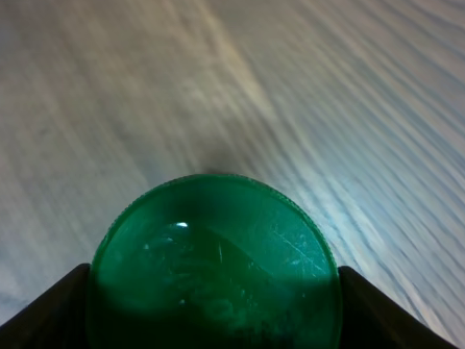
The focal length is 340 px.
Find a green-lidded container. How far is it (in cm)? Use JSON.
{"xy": [215, 277], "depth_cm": 8.1}
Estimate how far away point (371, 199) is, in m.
0.169
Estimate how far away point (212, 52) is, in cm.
18.1
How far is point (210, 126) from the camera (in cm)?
17.6
